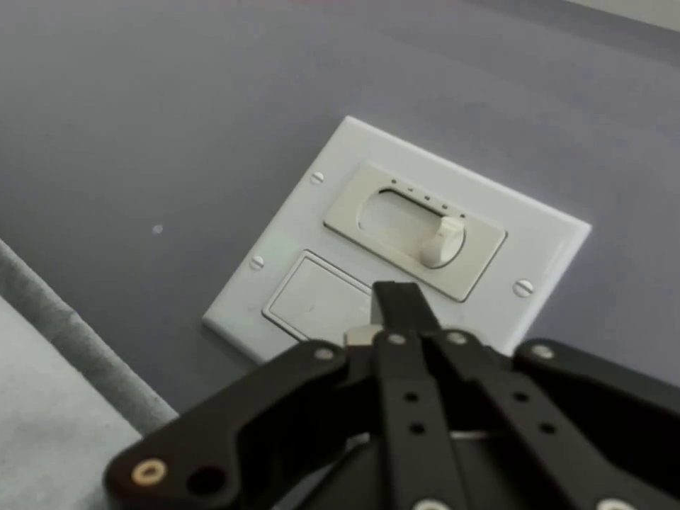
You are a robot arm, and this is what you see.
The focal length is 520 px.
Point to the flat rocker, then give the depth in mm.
x=316, y=301, 207 millimetres
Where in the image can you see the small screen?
I can't see the small screen here.
